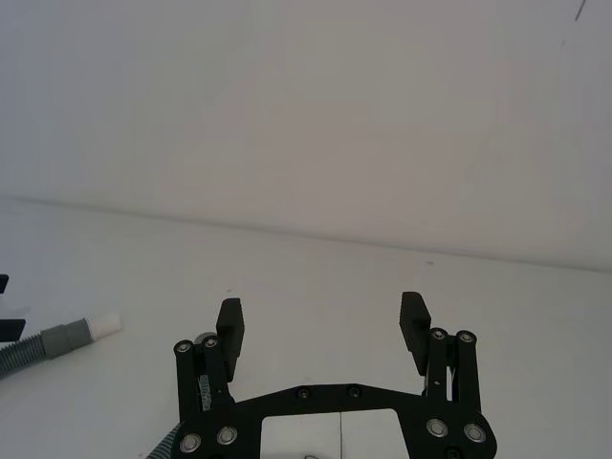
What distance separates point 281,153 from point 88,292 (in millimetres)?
318

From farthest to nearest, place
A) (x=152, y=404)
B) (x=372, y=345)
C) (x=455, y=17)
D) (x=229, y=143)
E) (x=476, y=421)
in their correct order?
(x=229, y=143)
(x=455, y=17)
(x=372, y=345)
(x=152, y=404)
(x=476, y=421)

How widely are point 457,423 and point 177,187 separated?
1.959 ft

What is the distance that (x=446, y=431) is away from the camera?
104 mm

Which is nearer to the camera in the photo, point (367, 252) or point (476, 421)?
point (476, 421)

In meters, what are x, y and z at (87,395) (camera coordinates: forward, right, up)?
(0.320, -0.189, -0.143)

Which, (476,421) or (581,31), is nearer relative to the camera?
(476,421)

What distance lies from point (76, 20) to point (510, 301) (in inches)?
27.19

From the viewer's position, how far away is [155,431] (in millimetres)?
295

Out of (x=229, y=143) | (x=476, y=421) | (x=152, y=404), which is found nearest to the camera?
(x=476, y=421)

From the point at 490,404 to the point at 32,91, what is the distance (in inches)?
29.23

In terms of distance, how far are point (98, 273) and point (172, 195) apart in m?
0.207

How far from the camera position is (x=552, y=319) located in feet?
1.418

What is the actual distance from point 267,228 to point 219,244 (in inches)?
4.73

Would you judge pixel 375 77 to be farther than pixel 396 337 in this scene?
Yes

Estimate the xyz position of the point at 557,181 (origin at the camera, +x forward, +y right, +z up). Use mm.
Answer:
(533, 356, 69)

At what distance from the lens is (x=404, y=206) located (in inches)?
22.94

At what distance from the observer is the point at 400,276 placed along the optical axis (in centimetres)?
48.2

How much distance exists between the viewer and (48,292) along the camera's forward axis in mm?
433

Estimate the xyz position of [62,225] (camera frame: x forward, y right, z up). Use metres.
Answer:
(0.573, -0.377, 0.007)

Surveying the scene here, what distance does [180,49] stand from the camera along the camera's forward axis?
521 millimetres

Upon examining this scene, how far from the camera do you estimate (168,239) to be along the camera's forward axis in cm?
54.1

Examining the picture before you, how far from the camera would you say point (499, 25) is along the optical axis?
17.90 inches
